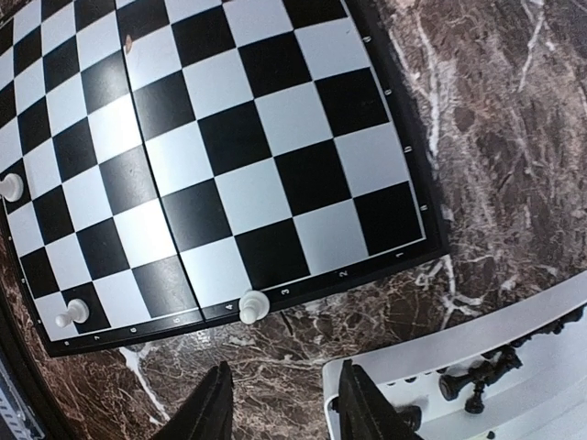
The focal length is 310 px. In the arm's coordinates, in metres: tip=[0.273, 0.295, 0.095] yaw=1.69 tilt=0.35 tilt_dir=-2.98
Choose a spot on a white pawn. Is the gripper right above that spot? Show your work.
White pawn: pixel (78, 312)
Spot straight below the gripper: (288, 305)
Error right in the picture: about -0.129 m
Error up in the picture: about -0.011 m
Picture right, in the arm's axes = (cos(yaw), sin(yaw)) = (cos(1.69), sin(1.69)) = (-0.119, 0.993)
Picture up, in the arm's axes = (-sin(yaw), cos(yaw)) = (-0.993, -0.119)
Move = error right * picture right + error up * picture up = -0.129 * (-0.119, 0.993) + (-0.011) * (-0.993, -0.119) = (0.026, -0.127) m
Target = tip + move = (0.273, 0.295) + (0.026, -0.127) = (0.299, 0.168) m
Distance to move = sqrt(0.026^2 + (-0.127)^2) = 0.130 m
Lined up (within 0.02 m)? 0.130 >= 0.02, so no
